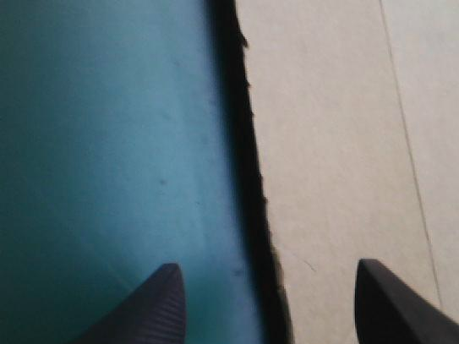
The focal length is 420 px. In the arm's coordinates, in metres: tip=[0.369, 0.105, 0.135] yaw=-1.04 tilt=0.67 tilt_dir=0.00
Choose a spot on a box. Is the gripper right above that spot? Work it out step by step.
Box: pixel (355, 127)
Spot straight below the gripper: (213, 284)
Offset right in the image ≈ 0.078 m
Offset up in the image ≈ 0.079 m
Image right, in the arm's axes = (cos(yaw), sin(yaw)) = (cos(-1.04), sin(-1.04)) = (0.506, -0.862)
Image up, in the arm's axes = (-sin(yaw), cos(yaw)) = (0.862, 0.506)
Move = offset right × image right + offset up × image up = 0.078 × (0.506, -0.862) + 0.079 × (0.862, 0.506) = (0.108, -0.027) m
New position = tip + move = (0.369, 0.105) + (0.108, -0.027) = (0.477, 0.078) m
Length of the move = √(0.108² + (-0.027)²) = 0.111 m
Lined up (within 0.02 m)? 0.111 ≥ 0.02, so no
